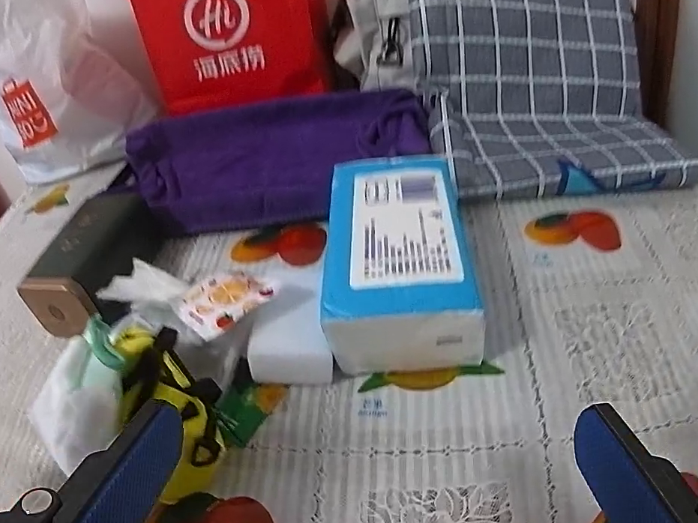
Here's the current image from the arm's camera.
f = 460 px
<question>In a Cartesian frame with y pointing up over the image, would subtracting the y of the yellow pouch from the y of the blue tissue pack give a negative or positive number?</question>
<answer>Positive</answer>
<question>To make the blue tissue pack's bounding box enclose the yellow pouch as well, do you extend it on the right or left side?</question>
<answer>Left</answer>
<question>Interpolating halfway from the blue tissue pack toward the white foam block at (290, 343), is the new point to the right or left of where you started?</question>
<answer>Left</answer>
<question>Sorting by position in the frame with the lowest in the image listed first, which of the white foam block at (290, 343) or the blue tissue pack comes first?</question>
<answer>The white foam block</answer>
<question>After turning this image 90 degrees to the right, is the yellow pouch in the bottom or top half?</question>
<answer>Top</answer>
